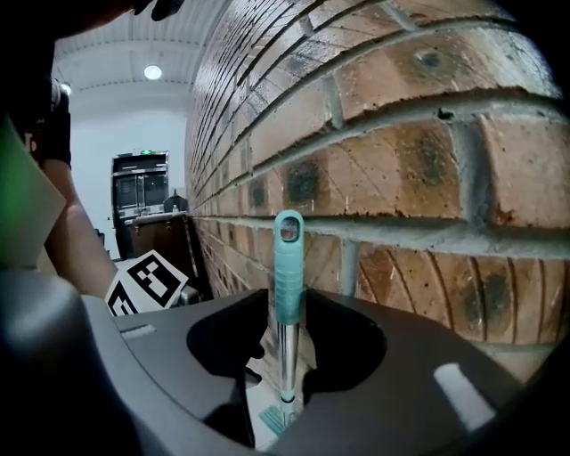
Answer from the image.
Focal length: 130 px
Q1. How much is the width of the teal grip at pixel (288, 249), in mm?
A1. Around 22 mm.

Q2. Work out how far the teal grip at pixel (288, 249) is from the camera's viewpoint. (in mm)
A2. Around 96 mm.

